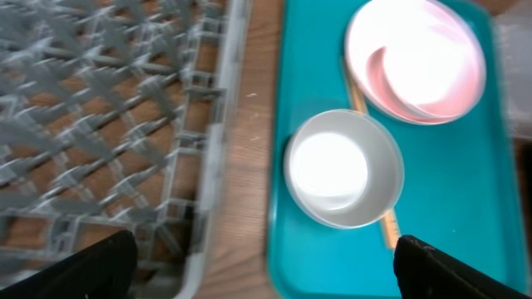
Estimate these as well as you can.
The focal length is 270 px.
Tell me whether the jaws would still fall short of the teal tray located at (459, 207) once pushed 5.7in along their axis.
yes
Operator check: the teal tray left or right of TCP? Answer in a sentence.
To center on the teal tray, the arm must translate right.
To line the hand up with the grey dish rack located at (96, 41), how far left or right, and how far up or down (inches)? Answer in a sentence.
Lining up the fingers on the grey dish rack means moving them 7.4in left and 2.0in up.
gripper pushed 4.7in where it points... still short of the grey dish rack?
yes
